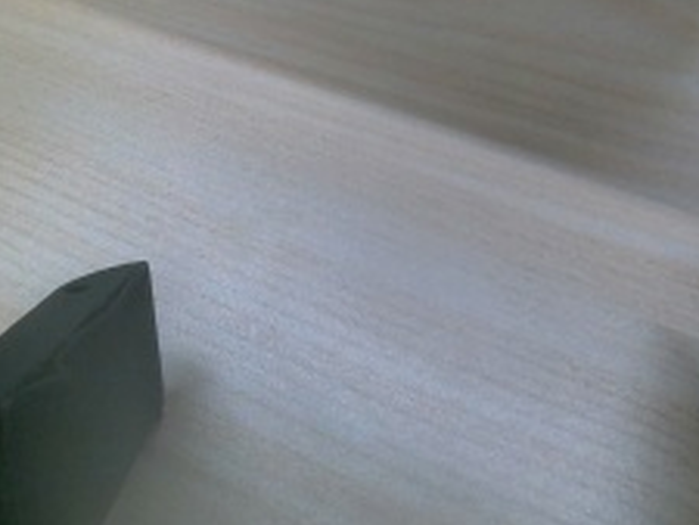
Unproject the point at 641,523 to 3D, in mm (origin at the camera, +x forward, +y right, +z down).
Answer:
(97, 43, 38)

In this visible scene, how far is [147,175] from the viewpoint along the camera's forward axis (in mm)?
129

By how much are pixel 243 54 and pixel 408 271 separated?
6.1 cm

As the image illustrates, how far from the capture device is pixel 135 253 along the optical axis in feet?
0.397

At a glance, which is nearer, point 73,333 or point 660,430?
point 73,333

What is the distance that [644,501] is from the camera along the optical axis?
99 mm

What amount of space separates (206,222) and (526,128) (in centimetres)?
6.4

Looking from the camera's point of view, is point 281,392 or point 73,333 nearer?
point 73,333

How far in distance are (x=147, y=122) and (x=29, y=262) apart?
3.5cm

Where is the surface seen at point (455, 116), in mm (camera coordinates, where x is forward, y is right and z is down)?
(133, 21, -29)

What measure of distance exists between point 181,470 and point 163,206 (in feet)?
0.158

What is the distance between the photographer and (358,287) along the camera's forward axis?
11.6cm

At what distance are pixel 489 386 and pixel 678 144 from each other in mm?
64

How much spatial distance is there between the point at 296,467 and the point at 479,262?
46 millimetres

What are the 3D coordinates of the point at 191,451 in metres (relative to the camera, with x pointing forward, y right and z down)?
(0.104, -0.024, 0.029)

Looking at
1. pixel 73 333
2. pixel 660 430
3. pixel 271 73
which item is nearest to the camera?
pixel 73 333

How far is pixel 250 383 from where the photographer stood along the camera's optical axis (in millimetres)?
109

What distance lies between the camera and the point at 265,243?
121mm

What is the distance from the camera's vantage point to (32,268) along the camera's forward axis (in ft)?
0.394

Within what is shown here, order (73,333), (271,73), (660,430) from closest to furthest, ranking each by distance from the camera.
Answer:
(73,333) → (660,430) → (271,73)

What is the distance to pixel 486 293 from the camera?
0.378 ft

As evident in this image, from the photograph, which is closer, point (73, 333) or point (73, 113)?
point (73, 333)

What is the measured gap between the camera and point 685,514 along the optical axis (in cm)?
9.8
